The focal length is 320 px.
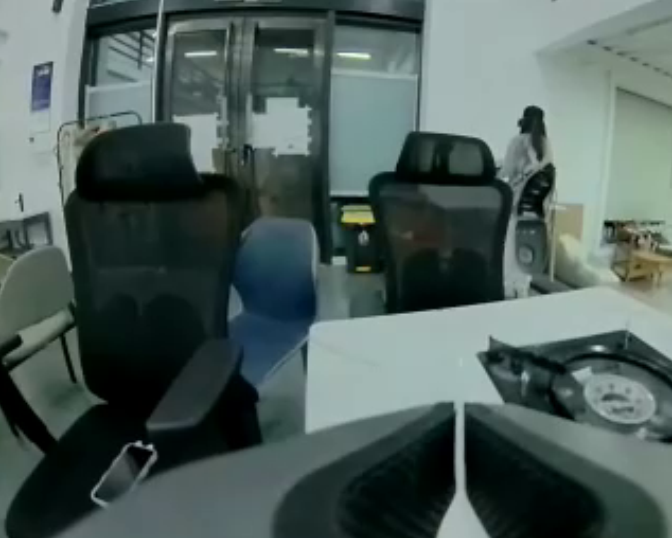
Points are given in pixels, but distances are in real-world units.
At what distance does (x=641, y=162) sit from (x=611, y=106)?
0.982m

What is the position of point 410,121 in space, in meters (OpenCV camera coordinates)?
(0.669, -1.483, 2.970)

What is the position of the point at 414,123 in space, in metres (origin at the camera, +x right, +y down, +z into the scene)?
(0.714, -1.467, 2.974)

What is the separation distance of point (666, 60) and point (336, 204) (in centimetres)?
419.0

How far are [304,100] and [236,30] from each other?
3.123 feet

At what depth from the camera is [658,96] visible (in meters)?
2.364

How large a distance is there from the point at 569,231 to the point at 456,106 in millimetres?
1930

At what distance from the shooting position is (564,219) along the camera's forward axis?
2.876 meters

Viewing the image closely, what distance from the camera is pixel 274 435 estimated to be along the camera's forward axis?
4.543ft

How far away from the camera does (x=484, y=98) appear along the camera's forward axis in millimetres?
2585

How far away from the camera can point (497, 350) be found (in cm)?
29.0

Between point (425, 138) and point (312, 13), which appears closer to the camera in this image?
point (425, 138)

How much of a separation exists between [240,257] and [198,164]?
2.193 meters

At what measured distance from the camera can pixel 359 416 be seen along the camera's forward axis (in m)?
0.361

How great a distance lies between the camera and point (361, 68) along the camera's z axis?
2831mm

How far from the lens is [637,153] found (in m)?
2.691

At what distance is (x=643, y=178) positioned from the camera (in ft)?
9.158

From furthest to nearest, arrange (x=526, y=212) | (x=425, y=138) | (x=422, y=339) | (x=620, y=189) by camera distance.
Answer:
1. (x=620, y=189)
2. (x=526, y=212)
3. (x=425, y=138)
4. (x=422, y=339)

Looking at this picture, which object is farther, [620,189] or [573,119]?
[620,189]

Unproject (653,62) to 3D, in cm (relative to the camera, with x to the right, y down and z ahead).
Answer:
(350.3, -253.5, 204.4)

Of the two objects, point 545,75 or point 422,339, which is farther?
point 545,75

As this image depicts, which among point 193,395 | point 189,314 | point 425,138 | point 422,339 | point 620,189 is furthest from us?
point 620,189

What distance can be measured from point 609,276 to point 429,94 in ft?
8.597
